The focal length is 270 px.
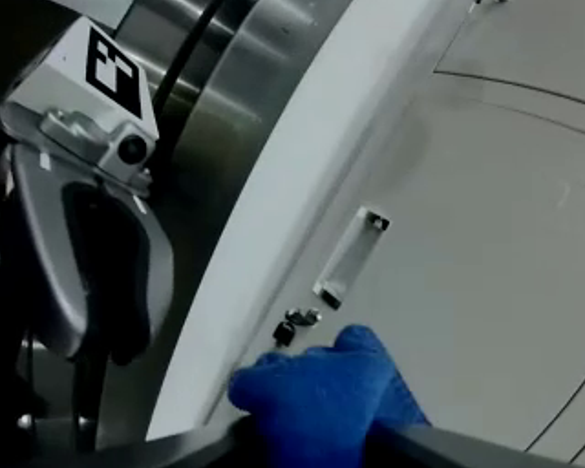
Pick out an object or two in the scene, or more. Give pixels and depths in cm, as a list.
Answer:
- low locker door (527, 262): 16.5 cm

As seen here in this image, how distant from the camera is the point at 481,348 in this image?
0.168m

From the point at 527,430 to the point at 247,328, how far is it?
346 millimetres

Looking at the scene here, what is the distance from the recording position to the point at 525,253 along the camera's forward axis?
0.550ft

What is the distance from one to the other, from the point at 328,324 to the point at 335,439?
0.672ft

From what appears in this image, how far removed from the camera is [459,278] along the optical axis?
0.197m

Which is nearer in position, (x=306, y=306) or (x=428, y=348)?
(x=428, y=348)

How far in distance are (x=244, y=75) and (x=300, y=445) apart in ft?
0.845

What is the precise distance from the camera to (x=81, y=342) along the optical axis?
0.263 feet

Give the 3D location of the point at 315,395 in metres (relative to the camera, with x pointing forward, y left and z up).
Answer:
(0.078, -0.007, -0.051)

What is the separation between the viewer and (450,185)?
8.91 inches

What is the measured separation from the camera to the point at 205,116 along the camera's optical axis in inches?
8.87

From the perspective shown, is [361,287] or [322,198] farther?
[322,198]

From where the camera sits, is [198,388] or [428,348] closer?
[428,348]

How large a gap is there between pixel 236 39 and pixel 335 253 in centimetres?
22.0

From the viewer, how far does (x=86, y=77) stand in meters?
0.131

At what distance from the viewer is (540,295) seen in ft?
0.497

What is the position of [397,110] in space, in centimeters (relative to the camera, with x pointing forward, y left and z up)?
(29.4, -11.5, 14.1)
